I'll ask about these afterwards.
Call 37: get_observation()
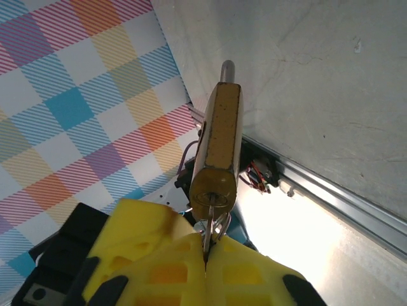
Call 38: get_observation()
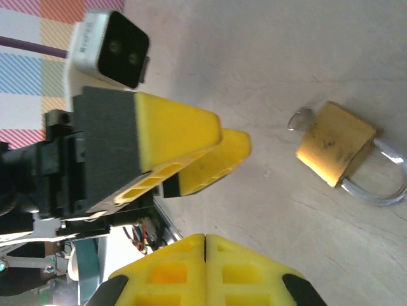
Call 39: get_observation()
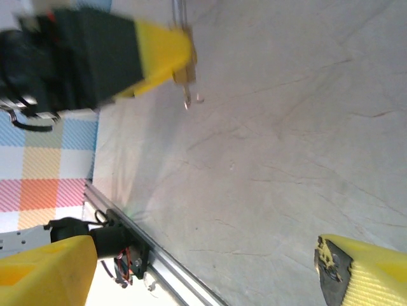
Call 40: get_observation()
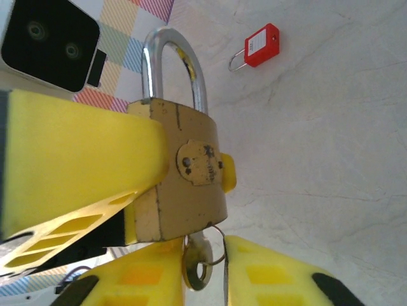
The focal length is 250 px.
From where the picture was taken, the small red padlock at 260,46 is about 328 mm away.
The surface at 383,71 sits 220 mm from the camera.
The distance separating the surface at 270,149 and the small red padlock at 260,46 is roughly 138 mm.
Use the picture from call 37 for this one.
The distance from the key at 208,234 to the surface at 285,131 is 290 mm.
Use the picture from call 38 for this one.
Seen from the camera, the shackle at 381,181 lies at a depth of 160 mm.
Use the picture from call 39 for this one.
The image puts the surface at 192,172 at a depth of 363 mm.
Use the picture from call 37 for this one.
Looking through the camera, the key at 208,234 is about 86 mm away.
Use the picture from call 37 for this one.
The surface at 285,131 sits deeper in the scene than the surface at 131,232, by 233 mm.
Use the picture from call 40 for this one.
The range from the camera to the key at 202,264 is 91 mm.
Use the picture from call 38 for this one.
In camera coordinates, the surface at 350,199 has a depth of 176 mm.
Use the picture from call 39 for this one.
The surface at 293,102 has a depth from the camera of 245 mm.
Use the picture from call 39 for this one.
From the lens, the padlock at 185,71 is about 172 mm away.
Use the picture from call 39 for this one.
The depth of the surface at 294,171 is 242 mm.
